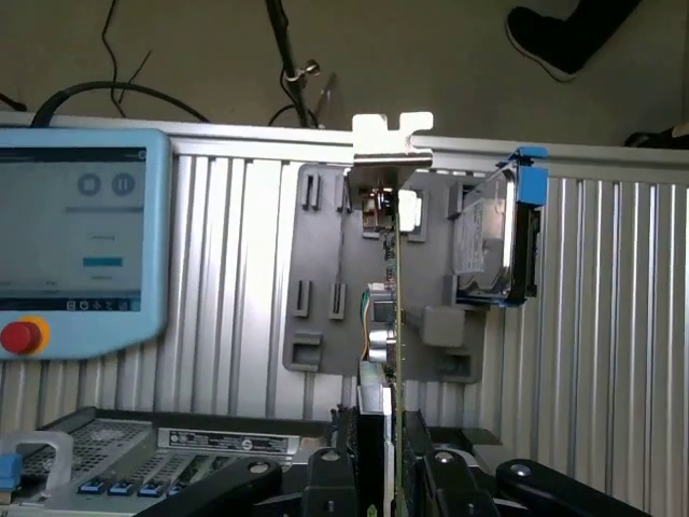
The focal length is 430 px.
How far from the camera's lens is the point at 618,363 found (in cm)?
44.6

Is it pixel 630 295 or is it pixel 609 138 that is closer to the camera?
pixel 630 295

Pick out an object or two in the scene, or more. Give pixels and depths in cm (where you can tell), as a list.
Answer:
- bright silver bracket (389, 140)
- teach pendant (74, 237): 41.9 cm
- hard drive (490, 243): 33.1 cm

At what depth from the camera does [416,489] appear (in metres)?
0.111

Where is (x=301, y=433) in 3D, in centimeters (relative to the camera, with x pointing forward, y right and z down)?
(42.5, -4.2, 17.1)

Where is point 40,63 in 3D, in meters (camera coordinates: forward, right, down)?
(1.367, -0.989, -0.654)

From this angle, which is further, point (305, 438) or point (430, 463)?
point (305, 438)

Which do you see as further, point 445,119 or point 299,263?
point 445,119

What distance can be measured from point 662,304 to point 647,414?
11.8 centimetres

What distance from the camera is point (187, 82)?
136.5cm

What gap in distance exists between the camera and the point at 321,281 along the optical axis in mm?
444

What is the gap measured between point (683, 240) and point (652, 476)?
25.3cm

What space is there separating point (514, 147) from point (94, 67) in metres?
1.449

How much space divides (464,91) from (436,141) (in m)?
1.018

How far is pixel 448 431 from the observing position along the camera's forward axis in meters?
0.428

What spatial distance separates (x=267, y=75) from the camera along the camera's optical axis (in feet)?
4.479

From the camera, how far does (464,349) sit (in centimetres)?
40.4

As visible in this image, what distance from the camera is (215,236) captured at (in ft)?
1.486
